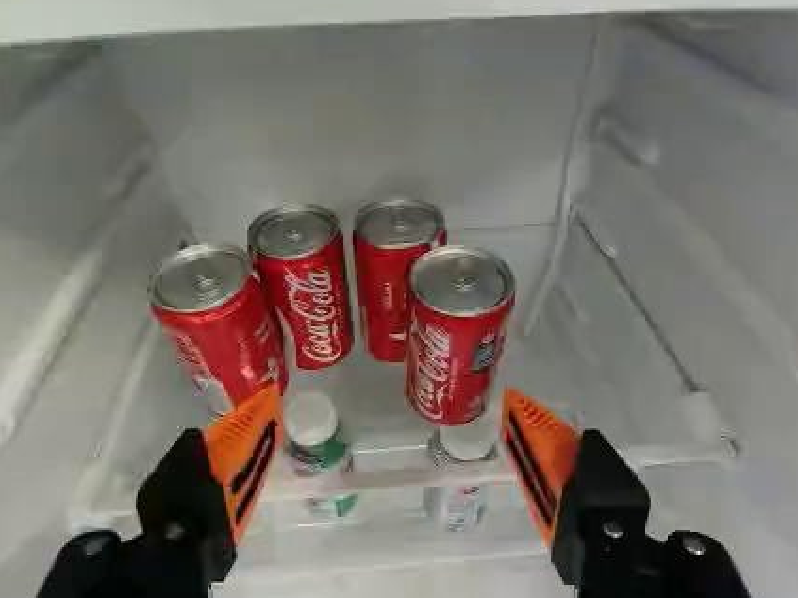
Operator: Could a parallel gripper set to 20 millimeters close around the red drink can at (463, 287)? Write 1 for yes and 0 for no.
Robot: 0
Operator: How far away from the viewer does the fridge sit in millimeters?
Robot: 300 millimeters
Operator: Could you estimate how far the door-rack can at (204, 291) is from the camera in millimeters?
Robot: 234 millimeters
